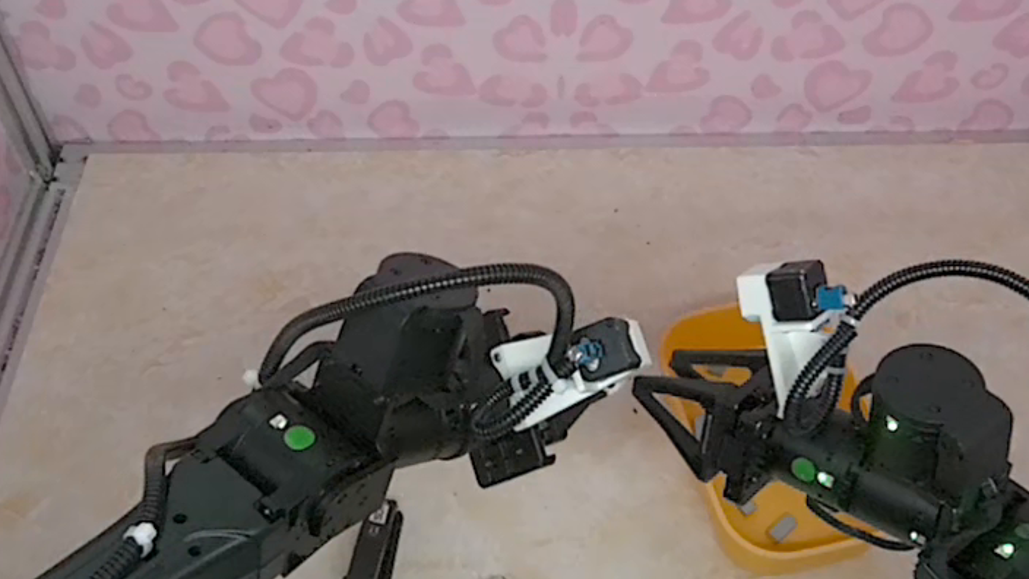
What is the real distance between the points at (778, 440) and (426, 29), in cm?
64.5
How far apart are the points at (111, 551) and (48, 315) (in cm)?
67.9
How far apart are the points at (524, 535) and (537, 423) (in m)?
0.316
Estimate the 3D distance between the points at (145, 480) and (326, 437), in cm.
9.1
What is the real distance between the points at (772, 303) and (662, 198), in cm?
53.1
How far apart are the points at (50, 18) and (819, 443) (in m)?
0.887
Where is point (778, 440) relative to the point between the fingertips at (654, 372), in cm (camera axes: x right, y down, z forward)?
6.5, 3.2, -8.1
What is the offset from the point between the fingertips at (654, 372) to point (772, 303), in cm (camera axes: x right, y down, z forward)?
6.0, -5.3, -8.9
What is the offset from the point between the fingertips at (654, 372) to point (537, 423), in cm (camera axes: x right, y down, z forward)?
-8.3, 2.0, -9.0
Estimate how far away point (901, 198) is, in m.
1.197
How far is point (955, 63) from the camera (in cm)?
119.7
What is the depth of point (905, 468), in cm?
60.1
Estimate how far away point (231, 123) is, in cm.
124.9
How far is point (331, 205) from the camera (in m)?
1.194
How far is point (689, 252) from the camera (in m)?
1.141
